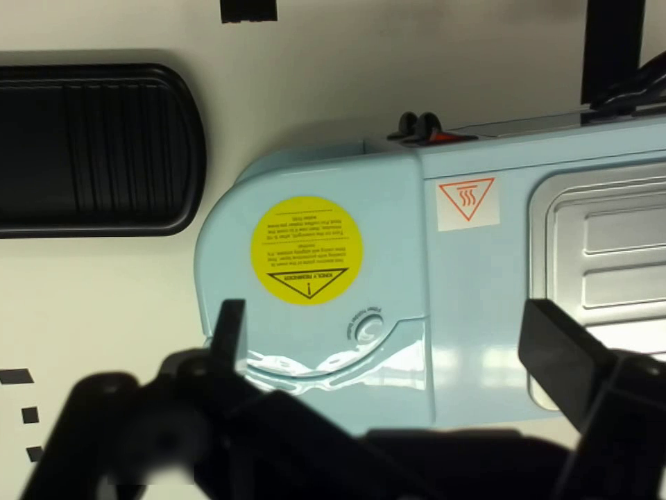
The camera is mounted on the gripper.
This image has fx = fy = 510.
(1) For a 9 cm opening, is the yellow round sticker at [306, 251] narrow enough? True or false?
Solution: True.
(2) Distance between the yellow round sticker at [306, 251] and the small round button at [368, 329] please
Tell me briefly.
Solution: About 6.1 cm, straight-line.
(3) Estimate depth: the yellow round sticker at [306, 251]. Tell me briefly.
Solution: Depth: 29.5 cm.
